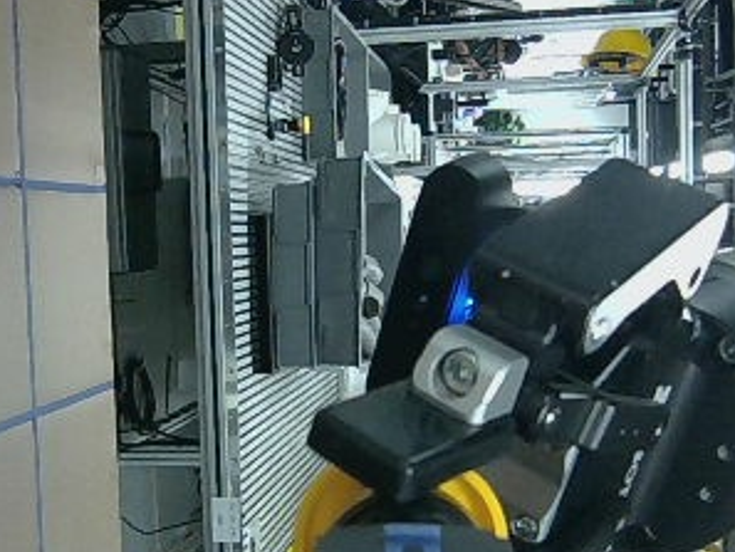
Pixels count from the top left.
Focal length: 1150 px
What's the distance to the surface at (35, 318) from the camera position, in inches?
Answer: 46.5in
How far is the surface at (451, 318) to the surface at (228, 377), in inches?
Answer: 69.3in
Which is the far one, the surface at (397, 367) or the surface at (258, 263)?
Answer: the surface at (258, 263)
